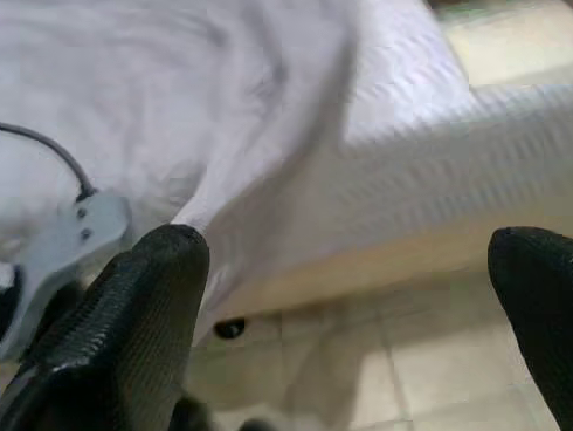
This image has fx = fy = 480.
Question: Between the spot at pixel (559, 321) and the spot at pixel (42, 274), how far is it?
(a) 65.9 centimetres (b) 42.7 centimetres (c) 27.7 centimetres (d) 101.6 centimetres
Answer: c

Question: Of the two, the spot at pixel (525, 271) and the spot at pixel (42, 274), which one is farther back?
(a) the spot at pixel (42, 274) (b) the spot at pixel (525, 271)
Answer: a

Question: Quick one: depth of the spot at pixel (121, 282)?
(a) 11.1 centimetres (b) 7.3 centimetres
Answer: b

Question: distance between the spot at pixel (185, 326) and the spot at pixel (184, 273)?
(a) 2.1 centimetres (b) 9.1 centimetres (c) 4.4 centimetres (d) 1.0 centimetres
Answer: d

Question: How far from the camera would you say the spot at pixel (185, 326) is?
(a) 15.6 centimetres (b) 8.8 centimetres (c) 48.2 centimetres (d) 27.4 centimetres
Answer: b

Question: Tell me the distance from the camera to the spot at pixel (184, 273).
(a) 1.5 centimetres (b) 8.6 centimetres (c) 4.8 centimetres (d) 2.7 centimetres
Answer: b

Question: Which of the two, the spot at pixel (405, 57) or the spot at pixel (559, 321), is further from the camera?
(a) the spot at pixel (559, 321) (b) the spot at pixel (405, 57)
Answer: b

